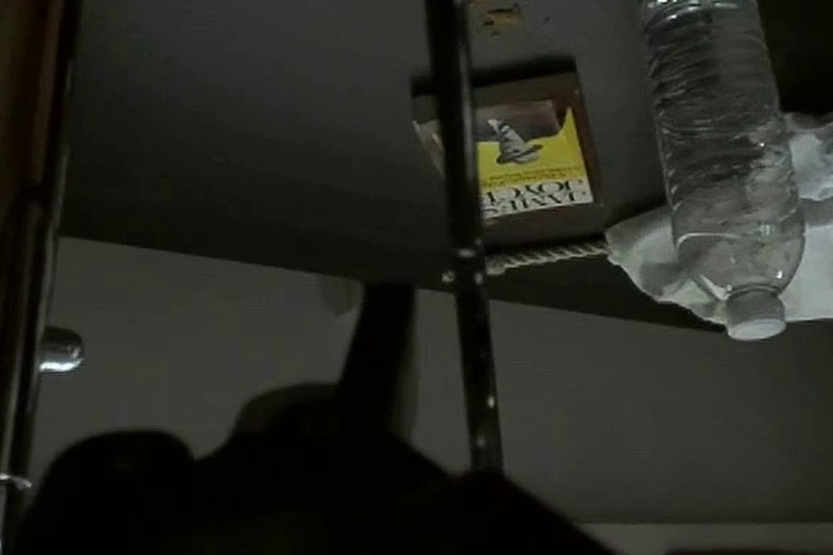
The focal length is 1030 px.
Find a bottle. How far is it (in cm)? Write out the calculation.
Location: (715, 99)
Edges: (661, 163), (787, 141)
Size in pixels = sqrt((787 - 661)^2 + (163 - 141)^2) = 128 px
Real size: about 6.1 cm
Distance from the camera = focal length * real size / size in pixels = 1030 * 6.1 / 128 = 49.1 cm
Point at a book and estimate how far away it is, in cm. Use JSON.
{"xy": [533, 137], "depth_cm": 65.2}
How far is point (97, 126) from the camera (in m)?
0.64
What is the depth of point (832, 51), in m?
0.62
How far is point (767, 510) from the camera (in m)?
1.44
